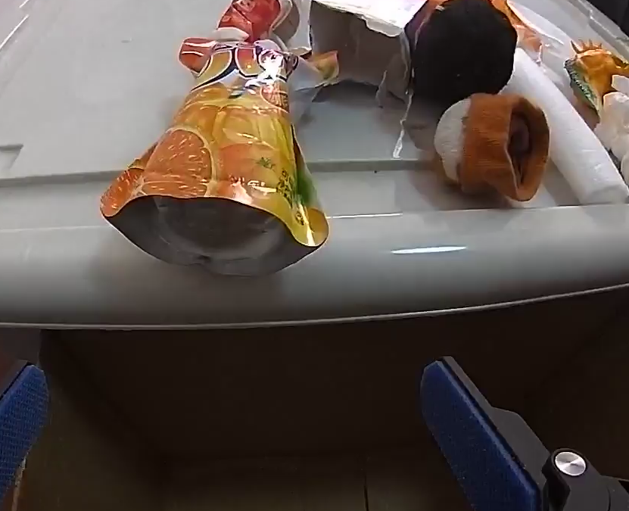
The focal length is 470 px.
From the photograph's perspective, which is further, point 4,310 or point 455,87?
point 455,87

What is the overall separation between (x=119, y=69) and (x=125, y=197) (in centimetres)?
17.8

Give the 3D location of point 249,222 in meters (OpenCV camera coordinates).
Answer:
(-0.020, -0.010, 0.141)

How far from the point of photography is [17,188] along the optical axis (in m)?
0.19

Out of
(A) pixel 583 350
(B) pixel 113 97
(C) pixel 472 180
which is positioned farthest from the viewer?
(A) pixel 583 350

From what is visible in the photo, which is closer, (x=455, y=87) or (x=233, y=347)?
(x=455, y=87)

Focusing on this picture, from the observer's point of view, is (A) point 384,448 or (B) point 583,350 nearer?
(B) point 583,350

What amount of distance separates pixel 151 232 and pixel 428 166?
136mm

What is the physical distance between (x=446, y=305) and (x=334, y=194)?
6.8 cm

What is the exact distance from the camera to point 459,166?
0.19 metres

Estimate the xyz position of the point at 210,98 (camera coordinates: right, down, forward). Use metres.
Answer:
(-0.034, -0.054, 0.149)

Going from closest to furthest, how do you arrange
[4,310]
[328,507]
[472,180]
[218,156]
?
[218,156] < [4,310] < [472,180] < [328,507]

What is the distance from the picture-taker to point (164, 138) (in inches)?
5.58

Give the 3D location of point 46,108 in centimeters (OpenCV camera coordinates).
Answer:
(-15.7, -8.8, 23.3)

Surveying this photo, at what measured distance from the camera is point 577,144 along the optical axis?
0.21 meters

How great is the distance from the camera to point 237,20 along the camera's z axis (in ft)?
0.76

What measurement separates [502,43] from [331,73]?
0.280 feet

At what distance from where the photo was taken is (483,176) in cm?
18.7

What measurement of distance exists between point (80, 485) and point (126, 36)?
307 millimetres

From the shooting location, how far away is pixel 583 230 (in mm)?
191

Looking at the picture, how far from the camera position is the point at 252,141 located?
139 millimetres

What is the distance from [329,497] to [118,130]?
38.5 cm

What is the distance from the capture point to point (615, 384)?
0.27m
